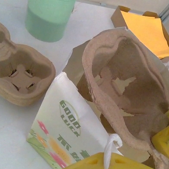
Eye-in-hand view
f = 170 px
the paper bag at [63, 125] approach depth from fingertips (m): 0.07
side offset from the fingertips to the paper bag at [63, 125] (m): left: 0.04
